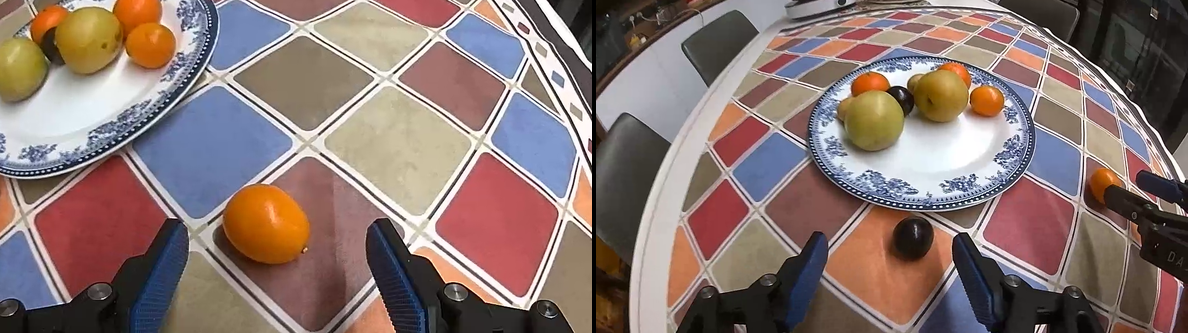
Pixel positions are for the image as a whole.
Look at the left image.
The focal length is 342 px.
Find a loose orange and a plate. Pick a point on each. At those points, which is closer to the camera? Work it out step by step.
Loose orange: pixel (265, 224), depth ≈ 13.1 cm
Plate: pixel (161, 106), depth ≈ 18.3 cm
Depths: 13.1 < 18.3
Answer: loose orange
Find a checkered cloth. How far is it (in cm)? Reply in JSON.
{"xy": [382, 138], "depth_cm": 18.5}
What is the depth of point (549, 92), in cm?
21.1
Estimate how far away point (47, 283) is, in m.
0.133
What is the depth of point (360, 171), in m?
0.173
